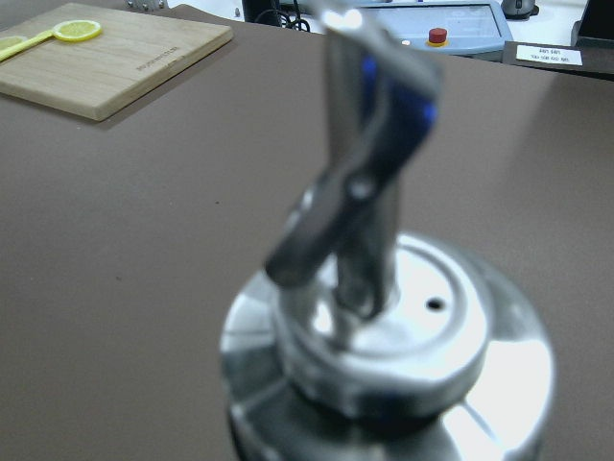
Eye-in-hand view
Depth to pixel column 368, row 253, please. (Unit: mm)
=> 137
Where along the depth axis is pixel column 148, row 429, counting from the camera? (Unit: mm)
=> 227
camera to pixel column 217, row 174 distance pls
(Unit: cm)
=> 38.5
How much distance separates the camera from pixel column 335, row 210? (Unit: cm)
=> 12.2
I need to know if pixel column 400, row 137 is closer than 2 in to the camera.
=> no
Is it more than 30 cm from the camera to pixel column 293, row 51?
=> yes
